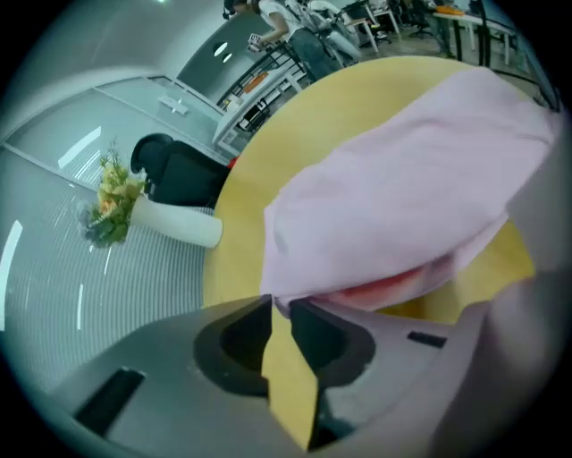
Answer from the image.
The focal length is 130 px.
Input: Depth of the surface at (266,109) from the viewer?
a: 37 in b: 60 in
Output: b: 60 in
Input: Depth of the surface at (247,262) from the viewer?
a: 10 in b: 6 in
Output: a: 10 in
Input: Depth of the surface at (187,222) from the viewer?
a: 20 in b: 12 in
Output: b: 12 in
